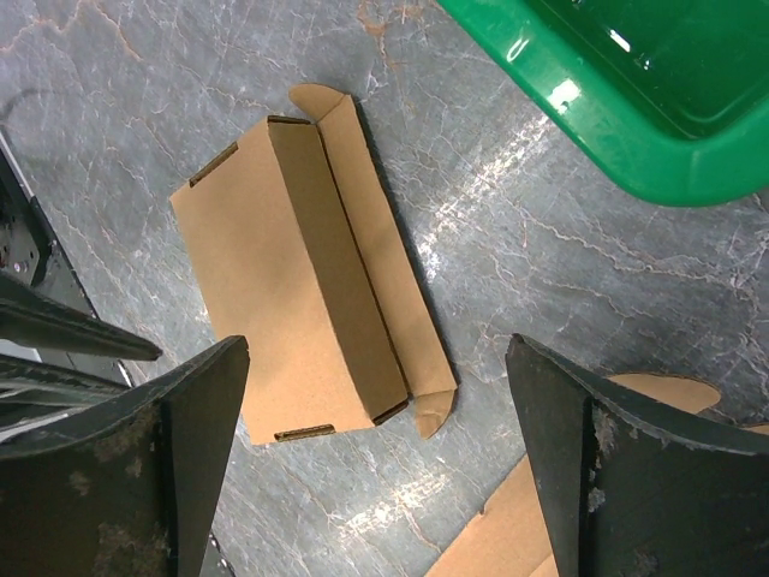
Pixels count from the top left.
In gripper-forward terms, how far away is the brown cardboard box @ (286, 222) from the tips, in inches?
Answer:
~2.3 in.
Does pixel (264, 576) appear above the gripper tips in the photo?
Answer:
No.
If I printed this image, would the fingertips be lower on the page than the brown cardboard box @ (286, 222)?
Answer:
Yes.
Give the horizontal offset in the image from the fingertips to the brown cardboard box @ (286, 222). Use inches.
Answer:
Left by 1.4 in.
